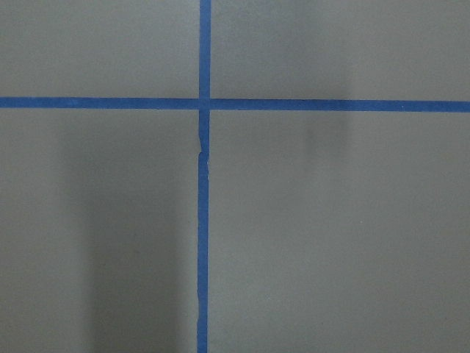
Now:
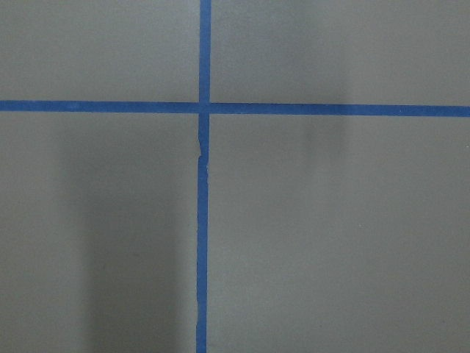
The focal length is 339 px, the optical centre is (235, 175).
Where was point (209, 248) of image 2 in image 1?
[210, 245]
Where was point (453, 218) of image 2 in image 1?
[456, 215]
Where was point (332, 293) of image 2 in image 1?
[333, 290]
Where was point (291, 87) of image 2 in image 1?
[292, 82]
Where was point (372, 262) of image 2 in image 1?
[374, 259]
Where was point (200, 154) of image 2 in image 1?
[200, 150]
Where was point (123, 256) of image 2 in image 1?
[123, 253]
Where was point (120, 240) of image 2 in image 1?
[121, 237]
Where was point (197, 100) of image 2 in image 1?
[197, 96]
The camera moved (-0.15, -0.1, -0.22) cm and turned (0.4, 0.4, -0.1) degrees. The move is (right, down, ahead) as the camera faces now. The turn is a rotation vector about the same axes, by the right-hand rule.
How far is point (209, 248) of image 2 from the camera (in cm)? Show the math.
In image 1: (210, 245)
Lens distortion: small
Without the rotation = (210, 245) rotated by (-0.4, -0.4, 0.1) degrees = (207, 247)
Shift in x = 207 − 209 = -2 px, too small to triangulate
Estimated depth ≈ 32.0 cm
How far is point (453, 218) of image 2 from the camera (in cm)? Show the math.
In image 1: (456, 215)
Lens distortion: small
Without the rotation = (456, 215) rotated by (-0.4, -0.4, 0.1) degrees = (453, 218)
Shift in x = 453 − 453 = 0 px, too small to triangulate
Estimated depth ≈ 31.9 cm
